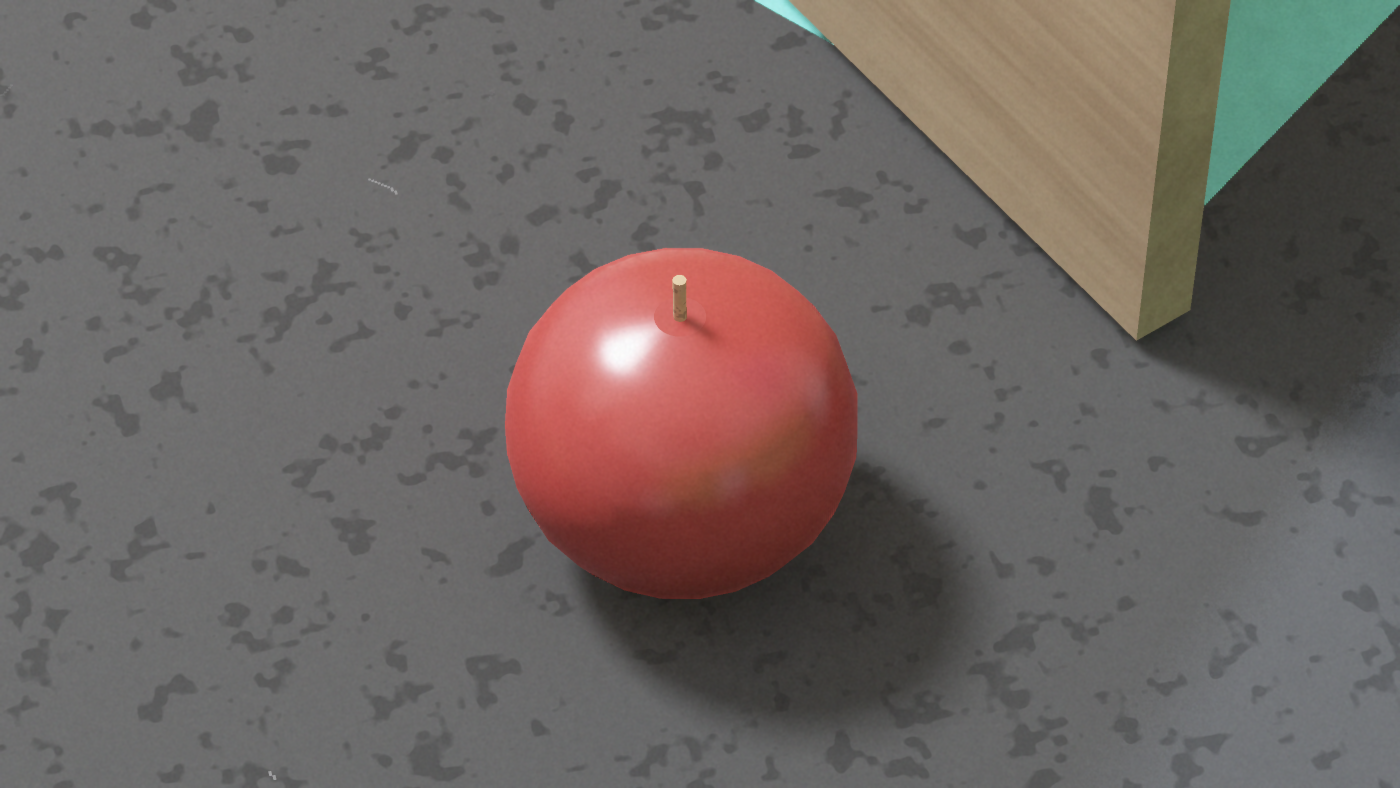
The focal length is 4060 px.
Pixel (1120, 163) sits 31.0 in from the camera.
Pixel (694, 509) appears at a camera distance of 29.0 in.
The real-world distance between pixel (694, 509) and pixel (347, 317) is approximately 4.7 in.
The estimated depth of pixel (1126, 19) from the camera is 29.9 in.
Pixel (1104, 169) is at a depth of 31.2 in.
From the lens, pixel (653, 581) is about 29.6 in away.
